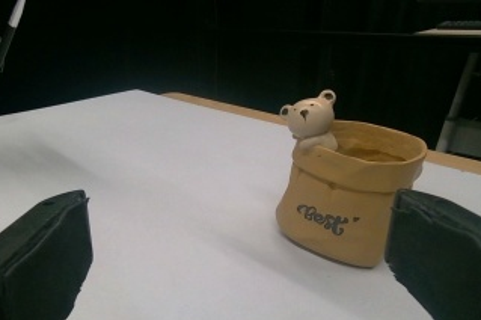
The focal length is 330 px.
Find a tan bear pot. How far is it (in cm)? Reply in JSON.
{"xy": [349, 193], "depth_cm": 19.5}
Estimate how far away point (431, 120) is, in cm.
176.3
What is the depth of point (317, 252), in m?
0.232
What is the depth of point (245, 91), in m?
1.730
